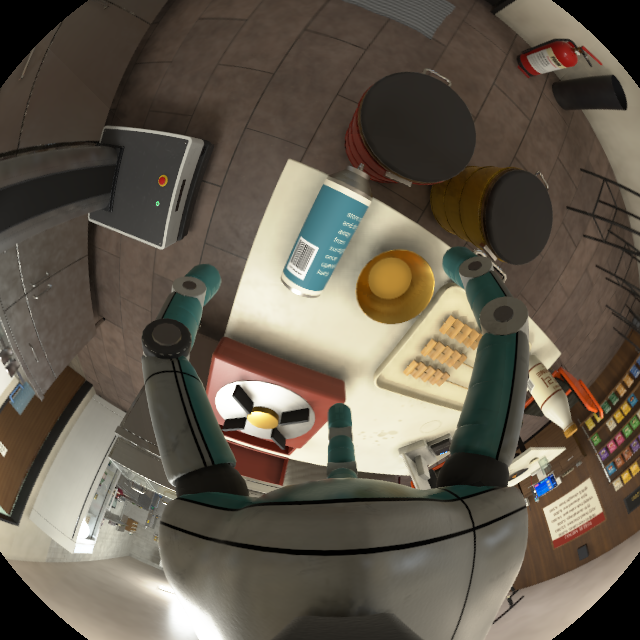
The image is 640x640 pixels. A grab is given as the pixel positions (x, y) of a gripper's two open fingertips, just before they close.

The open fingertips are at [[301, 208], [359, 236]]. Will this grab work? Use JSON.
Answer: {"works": true}

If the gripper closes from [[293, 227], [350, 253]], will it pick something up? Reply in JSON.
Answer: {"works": true}

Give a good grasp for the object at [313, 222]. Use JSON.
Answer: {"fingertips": [[297, 217], [355, 244]]}

